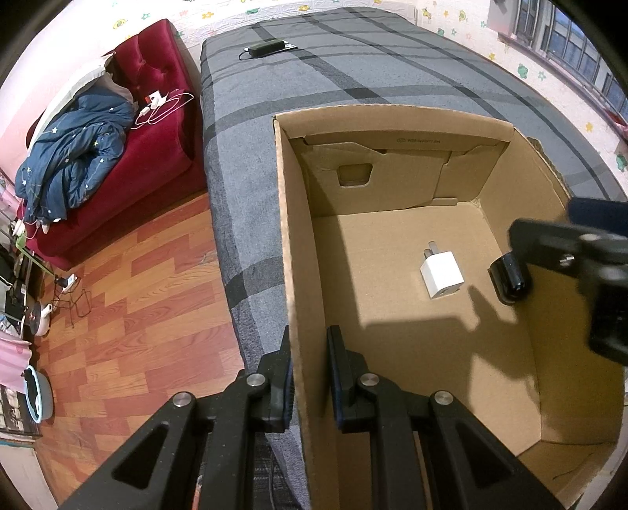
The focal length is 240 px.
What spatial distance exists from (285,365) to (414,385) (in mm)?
130

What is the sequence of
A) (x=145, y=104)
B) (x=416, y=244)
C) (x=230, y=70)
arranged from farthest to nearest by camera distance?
(x=145, y=104), (x=230, y=70), (x=416, y=244)

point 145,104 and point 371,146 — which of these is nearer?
point 371,146

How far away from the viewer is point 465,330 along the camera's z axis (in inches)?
6.75

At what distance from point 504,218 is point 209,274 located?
917 mm

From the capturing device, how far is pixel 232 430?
5.3 cm

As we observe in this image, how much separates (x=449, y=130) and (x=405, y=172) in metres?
0.056

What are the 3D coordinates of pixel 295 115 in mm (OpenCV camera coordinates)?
(-9, -101, 134)

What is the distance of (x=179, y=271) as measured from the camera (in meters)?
0.904

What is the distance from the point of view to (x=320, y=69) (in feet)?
1.389

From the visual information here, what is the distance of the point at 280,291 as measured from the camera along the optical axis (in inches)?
8.27

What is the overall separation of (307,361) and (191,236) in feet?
3.409

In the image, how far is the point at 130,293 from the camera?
0.890 metres

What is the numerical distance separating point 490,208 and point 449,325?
0.141 meters

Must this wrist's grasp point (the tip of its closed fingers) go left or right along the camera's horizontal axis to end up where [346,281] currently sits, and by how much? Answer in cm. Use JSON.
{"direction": "right", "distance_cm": 3.1}

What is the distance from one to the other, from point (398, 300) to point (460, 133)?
152 mm

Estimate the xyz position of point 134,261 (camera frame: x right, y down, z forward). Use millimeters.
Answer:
(-854, -47, 954)

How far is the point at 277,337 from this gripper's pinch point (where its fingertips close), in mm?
73

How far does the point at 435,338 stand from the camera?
0.173 metres

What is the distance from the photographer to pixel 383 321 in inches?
7.26

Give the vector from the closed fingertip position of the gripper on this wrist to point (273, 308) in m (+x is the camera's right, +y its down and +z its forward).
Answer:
(-0.031, -0.002, 0.074)

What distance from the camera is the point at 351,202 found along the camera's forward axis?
215 mm

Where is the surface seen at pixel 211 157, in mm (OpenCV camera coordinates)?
(-148, -171, 313)

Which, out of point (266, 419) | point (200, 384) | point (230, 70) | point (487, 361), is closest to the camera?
point (266, 419)

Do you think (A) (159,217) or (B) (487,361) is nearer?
(B) (487,361)

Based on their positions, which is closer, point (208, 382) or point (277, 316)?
point (277, 316)

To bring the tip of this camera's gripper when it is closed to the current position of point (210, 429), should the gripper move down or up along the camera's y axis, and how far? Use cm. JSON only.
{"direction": "down", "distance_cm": 1.8}
